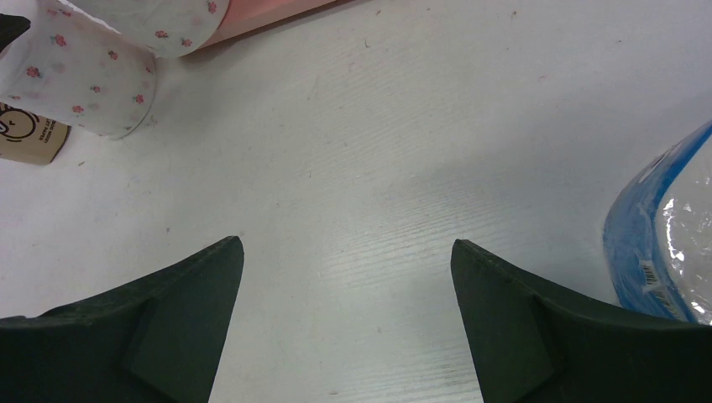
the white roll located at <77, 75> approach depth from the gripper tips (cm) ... 22.3
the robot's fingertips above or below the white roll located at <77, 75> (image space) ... below
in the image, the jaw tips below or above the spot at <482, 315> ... above
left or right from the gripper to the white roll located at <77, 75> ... left
